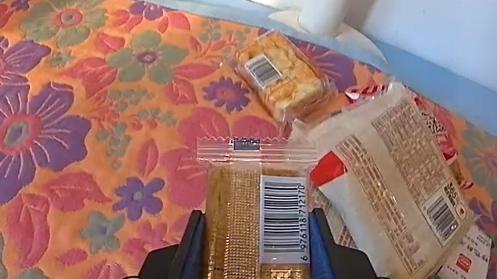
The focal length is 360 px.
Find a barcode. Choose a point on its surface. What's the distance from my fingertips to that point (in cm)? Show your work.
Where the fingertips would meet: at (253, 226), depth ≈ 13.1 cm
Barcode: at (284, 222), depth ≈ 11.3 cm
Forward = object depth − fingertip depth = 11.3 − 13.1 = -1.8 cm
Right of the fingertips ≈ 1.0 cm
Down from the fingertips ≈ -0.6 cm
Distance = √(forward² + right² + down²) = √((-1.8)² + 1.0² + (-0.6)²) = 2.1 cm
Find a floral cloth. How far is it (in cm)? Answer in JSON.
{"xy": [28, 159], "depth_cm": 21.8}
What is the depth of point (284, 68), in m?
0.298
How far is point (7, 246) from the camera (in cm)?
17.4
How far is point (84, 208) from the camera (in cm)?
20.9
